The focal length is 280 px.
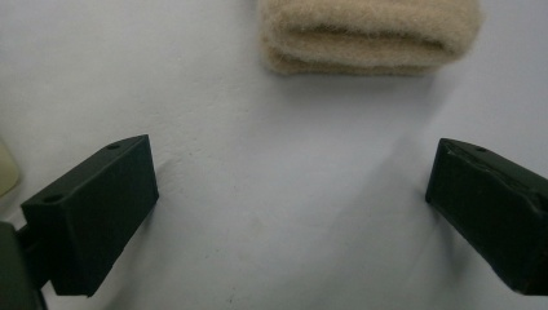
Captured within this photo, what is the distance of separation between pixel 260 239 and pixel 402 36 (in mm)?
86

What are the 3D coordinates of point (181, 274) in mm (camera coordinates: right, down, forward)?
(-28, 37, 86)

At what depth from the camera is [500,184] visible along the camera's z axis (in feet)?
0.200

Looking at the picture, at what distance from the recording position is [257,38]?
126mm

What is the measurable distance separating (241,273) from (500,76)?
135 millimetres

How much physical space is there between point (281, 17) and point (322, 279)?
0.085 m

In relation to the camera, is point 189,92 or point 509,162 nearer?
point 509,162

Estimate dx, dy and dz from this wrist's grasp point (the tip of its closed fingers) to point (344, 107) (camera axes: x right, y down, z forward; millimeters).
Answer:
(18, -21, 1)

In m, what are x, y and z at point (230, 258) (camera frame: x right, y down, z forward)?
(-0.014, 0.033, 0.088)

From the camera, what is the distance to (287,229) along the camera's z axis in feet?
0.302

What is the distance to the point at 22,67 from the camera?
0.115 m

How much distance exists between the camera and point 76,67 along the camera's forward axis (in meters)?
0.116

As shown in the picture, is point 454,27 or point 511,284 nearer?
point 511,284

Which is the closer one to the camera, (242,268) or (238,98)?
(242,268)

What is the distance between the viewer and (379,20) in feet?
0.301

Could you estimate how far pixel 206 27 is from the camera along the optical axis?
0.128 m

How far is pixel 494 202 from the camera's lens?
6.3 centimetres

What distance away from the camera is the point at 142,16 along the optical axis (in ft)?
0.425

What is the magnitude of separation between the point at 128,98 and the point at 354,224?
0.098 m

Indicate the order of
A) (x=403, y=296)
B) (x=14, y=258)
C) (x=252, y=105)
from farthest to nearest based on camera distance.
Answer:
(x=252, y=105) > (x=403, y=296) > (x=14, y=258)

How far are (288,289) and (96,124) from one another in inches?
3.60

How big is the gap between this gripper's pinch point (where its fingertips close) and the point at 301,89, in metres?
0.029

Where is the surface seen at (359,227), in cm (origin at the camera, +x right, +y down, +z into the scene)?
(2.8, 2.4, 9.3)

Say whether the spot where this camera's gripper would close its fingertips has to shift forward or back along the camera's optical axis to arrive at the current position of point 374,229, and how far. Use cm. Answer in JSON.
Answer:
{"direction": "back", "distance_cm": 1.9}

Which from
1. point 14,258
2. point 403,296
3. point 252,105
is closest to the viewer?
point 14,258

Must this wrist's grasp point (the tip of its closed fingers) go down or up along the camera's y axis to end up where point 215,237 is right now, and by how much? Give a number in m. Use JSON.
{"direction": "down", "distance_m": 0.024}
